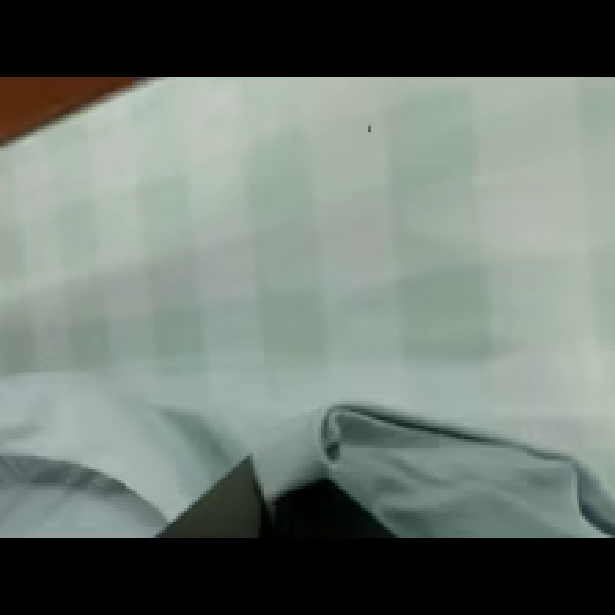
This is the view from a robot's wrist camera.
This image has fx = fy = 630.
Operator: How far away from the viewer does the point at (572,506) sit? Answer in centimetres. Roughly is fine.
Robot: 25 centimetres, roughly.
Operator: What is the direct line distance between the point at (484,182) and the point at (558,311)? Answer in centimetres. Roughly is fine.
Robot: Roughly 6 centimetres.
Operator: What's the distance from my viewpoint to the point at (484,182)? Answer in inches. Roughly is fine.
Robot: 10 inches, roughly.
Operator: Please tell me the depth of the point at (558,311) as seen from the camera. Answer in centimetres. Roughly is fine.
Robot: Approximately 25 centimetres.
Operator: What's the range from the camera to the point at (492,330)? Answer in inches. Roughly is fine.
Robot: It's about 11 inches away.
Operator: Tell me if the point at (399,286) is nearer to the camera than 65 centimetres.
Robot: yes
